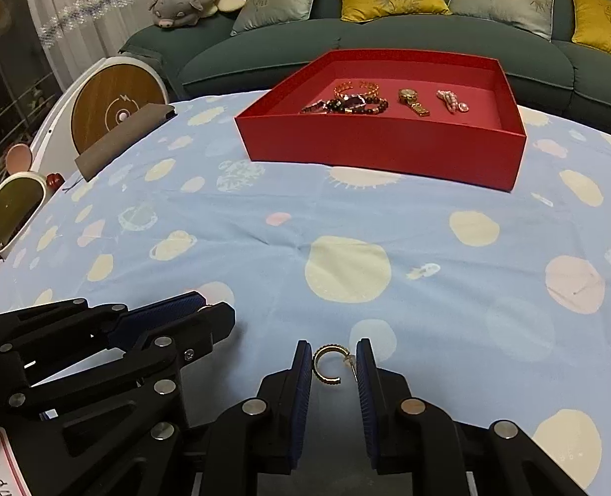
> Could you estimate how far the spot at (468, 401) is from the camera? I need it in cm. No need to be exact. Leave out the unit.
11
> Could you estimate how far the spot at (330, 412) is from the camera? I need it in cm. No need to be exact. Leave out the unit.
13
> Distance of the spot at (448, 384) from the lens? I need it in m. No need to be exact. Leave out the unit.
0.12
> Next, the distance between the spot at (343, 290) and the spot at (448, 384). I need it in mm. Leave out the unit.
79
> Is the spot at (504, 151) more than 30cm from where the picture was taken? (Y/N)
N
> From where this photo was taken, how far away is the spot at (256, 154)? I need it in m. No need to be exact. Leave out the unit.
0.28
